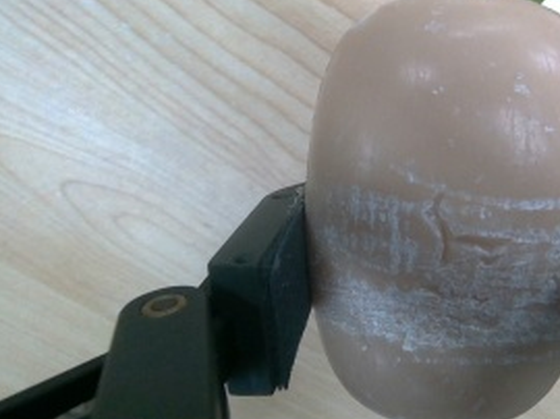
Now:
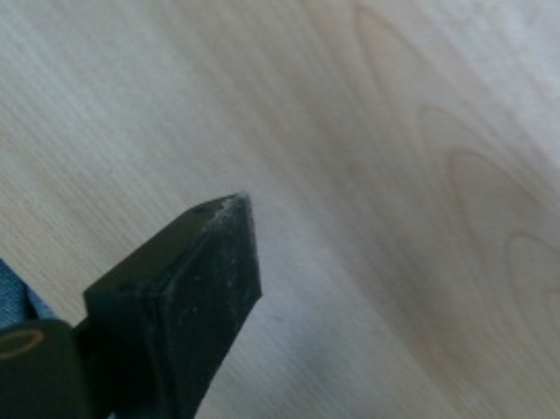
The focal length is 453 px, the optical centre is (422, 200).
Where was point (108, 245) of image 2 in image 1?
out of view
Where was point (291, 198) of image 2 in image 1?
out of view
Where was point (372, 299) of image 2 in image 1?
[3, 261]
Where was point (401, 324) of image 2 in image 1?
[35, 273]
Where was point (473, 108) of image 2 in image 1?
out of view
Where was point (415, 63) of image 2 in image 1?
out of view
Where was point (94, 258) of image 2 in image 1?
out of view
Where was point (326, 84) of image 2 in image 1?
out of view
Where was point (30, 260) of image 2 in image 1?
out of view
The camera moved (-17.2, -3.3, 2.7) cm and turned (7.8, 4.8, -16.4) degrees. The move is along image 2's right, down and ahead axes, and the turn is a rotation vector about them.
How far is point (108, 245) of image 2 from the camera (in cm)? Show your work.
In image 1: out of view, so can't triangulate
Estimated depth ≈ 13.4 cm
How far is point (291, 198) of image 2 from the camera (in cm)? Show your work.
In image 1: out of view, so can't triangulate
Estimated depth ≈ 13.0 cm
